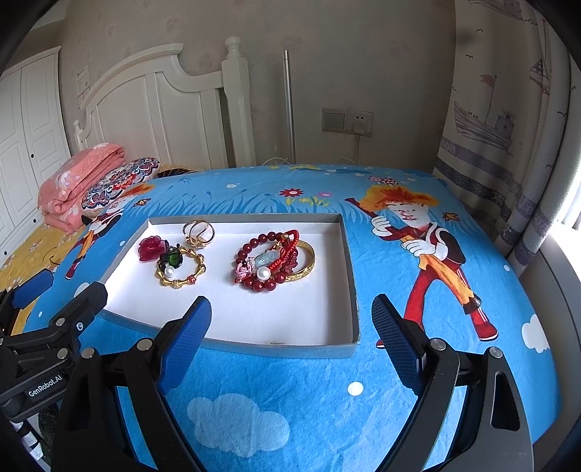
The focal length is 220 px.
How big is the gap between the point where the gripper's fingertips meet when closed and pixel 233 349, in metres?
0.08

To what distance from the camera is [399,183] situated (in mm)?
421

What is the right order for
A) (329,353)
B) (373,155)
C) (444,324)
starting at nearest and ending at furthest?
1. (329,353)
2. (444,324)
3. (373,155)

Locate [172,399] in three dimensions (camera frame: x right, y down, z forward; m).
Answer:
(-0.102, 0.136, 0.135)

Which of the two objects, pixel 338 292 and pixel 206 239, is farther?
pixel 206 239

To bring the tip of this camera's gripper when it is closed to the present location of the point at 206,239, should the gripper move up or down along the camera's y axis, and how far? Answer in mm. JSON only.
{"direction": "up", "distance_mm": 38}

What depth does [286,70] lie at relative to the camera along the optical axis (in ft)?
1.79

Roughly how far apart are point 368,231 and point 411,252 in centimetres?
6.9

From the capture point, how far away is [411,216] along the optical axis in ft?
1.06

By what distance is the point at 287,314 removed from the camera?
0.666 feet

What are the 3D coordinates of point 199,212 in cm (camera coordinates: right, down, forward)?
(-16.0, -4.7, 36.1)

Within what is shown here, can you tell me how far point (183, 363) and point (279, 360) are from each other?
0.369ft

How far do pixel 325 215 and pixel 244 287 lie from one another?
0.13 m

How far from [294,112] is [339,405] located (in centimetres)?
81.4

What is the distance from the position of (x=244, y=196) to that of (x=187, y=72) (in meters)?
0.76

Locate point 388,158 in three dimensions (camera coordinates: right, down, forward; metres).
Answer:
(0.343, -0.292, 0.714)

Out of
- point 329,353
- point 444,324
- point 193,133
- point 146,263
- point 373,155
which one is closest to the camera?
point 329,353

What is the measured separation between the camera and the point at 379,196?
0.37 metres

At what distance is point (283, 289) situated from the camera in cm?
22.6

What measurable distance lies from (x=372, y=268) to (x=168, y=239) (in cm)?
28.1

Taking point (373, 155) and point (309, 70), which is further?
point (373, 155)

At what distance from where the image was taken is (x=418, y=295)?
20.9 centimetres

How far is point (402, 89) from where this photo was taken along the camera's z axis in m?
0.55

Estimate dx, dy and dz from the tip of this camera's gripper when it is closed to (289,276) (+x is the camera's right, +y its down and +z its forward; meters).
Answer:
(-0.004, 0.000, 0.097)

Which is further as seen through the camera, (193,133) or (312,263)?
(193,133)

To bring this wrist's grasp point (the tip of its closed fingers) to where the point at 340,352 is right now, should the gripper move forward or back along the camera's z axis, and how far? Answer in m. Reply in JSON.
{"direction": "forward", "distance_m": 0.025}

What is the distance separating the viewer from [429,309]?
0.635 ft
